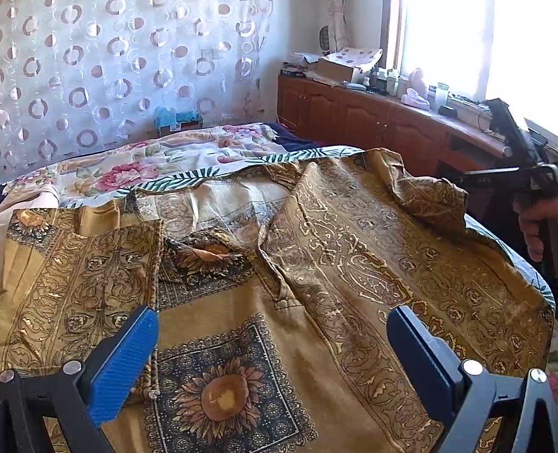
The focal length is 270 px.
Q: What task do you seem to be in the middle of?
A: I seem to be handling or folding a garment that is laid out on a bed.
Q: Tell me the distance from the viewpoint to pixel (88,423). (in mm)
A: approx. 39mm
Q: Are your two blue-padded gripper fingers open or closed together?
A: They are open, with a wide gap between them.
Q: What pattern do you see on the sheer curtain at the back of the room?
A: The curtain has a repeating pattern of rings and circles.
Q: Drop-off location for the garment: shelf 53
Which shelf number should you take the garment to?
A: The garment should go to shelf 53.
